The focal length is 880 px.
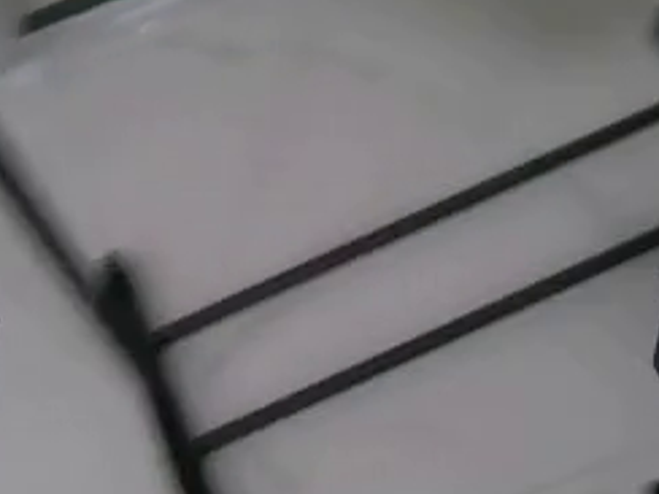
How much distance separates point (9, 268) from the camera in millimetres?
1060

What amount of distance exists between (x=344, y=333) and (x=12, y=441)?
0.379 metres

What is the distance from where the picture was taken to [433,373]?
885 mm

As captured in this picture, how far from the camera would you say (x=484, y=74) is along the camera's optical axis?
1.111 metres

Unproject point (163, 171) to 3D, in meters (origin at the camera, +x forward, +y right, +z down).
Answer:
(1.108, -0.212, -0.095)

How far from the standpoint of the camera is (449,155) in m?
1.046

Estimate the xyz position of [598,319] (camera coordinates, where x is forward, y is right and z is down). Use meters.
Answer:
(0.891, 0.265, 0.074)

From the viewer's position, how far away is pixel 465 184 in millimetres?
1016

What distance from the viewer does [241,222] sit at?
104.0cm

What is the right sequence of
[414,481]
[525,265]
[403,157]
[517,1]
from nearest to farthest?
[414,481] → [525,265] → [403,157] → [517,1]

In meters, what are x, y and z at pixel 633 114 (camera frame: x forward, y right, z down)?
(1.035, 0.340, -0.148)

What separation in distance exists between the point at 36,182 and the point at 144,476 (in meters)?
0.461

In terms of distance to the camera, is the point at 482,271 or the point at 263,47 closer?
the point at 482,271

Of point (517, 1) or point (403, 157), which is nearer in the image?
point (403, 157)

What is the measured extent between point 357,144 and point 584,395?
411mm

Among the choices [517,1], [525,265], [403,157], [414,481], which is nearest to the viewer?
[414,481]

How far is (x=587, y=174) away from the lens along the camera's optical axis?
0.997 metres

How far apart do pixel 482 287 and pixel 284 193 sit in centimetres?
26.7

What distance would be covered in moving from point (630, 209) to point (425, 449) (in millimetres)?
347

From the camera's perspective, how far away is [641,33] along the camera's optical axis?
3.633 ft

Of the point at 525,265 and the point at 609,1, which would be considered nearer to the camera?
the point at 525,265

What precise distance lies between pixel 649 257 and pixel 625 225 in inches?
1.86

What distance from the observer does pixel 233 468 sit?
85.8cm
